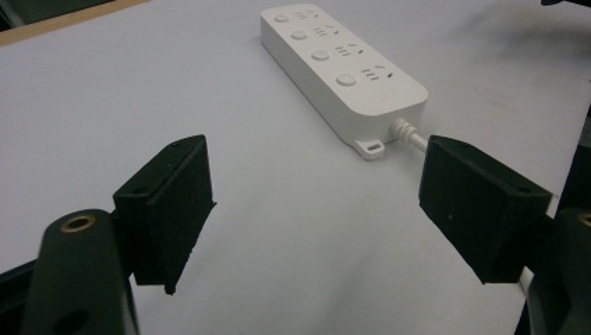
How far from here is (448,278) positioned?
161mm

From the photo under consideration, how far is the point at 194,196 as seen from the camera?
9.4 centimetres

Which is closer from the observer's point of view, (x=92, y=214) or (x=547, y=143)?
(x=92, y=214)

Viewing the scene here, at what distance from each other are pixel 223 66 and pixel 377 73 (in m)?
0.155

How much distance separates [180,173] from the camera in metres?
0.085

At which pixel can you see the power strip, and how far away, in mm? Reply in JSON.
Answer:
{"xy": [340, 66], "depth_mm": 249}

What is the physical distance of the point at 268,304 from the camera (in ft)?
0.498

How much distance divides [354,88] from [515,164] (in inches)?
5.07

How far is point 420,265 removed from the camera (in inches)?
6.54

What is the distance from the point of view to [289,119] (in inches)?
9.88

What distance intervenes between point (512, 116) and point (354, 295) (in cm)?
21.4

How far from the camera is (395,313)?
149mm

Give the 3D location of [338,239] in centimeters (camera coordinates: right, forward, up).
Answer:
(2.5, 17.7, -4.2)

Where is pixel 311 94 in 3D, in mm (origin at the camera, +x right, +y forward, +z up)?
(14, 258, 63)

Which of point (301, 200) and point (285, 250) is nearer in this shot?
point (285, 250)

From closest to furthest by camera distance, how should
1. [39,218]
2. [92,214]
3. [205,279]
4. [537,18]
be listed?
[92,214]
[205,279]
[39,218]
[537,18]

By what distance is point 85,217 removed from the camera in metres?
0.072

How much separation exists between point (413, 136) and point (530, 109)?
139 mm
